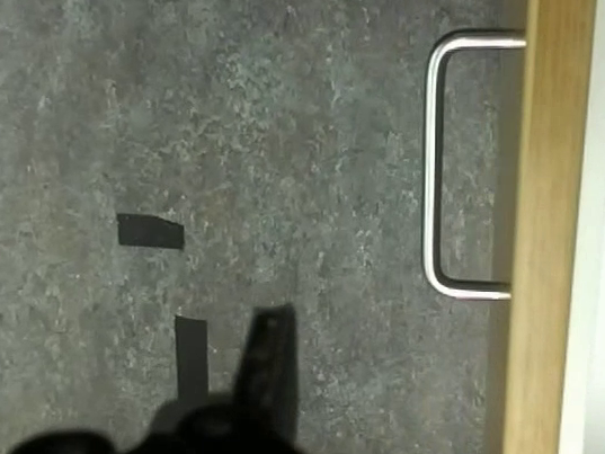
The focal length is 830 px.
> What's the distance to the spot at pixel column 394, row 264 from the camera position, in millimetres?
1149 mm
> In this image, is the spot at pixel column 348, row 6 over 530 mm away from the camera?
yes
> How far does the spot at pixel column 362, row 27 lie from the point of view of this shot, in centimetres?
105.2 cm
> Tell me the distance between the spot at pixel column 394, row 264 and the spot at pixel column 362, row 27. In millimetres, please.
325 mm
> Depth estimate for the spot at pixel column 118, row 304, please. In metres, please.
1.261 m
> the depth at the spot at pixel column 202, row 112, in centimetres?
113.3 cm
